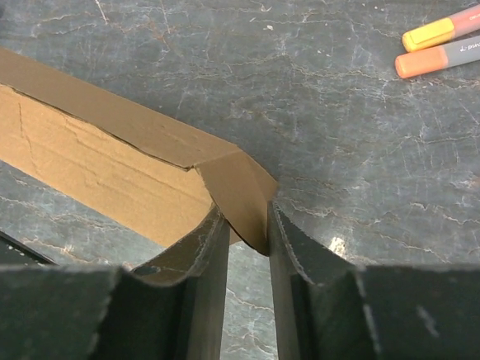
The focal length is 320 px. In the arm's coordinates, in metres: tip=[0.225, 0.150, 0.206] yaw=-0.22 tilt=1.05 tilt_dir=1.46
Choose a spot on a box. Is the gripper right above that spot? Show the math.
Box: at (143, 168)
Going straight down, the gripper lands at: (248, 207)
Error right in the image ≈ -0.057 m
Error up in the image ≈ 0.022 m
Image right, in the arm's axes = (cos(yaw), sin(yaw)) = (cos(-0.22), sin(-0.22)) = (0.976, -0.218)
Image up, in the arm's axes = (-sin(yaw), cos(yaw)) = (0.218, 0.976)
Move = error right * image right + error up * image up = -0.057 * (0.976, -0.218) + 0.022 * (0.218, 0.976) = (-0.051, 0.034) m
Goal = tip + move = (0.225, 0.150) + (-0.051, 0.034) = (0.174, 0.184) m
Length of the move = sqrt((-0.051)^2 + 0.034^2) = 0.061 m
Lined up (within 0.02 m)? 0.061 >= 0.02, so no
